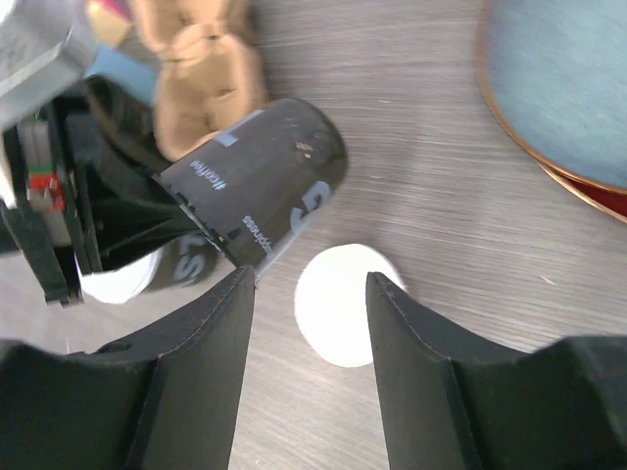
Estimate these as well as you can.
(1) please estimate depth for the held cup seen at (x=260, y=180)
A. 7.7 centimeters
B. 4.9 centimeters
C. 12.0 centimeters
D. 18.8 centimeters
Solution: D
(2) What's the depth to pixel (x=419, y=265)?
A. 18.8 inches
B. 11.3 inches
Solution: B
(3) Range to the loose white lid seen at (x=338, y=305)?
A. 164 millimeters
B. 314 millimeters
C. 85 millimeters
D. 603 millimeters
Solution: B
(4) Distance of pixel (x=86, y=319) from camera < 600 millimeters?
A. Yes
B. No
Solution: A
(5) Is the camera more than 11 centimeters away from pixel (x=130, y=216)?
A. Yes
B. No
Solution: A
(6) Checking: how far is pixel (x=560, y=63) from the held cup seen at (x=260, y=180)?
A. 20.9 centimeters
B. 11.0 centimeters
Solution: A
